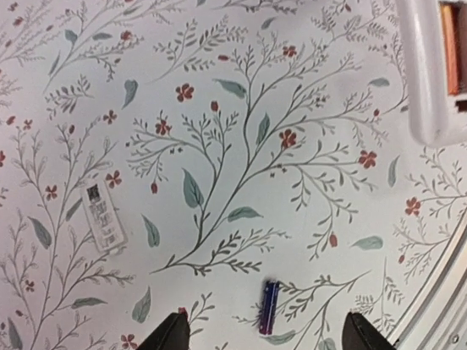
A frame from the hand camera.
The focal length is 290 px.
Is the gap between the fingertips and the small white printed label near (105, 219) smaller than 7 cm? Reply YES or NO.
NO
Is the gap between the fingertips and the orange-red battery near (451, 38) smaller than 36 cm? Reply YES or NO.
YES
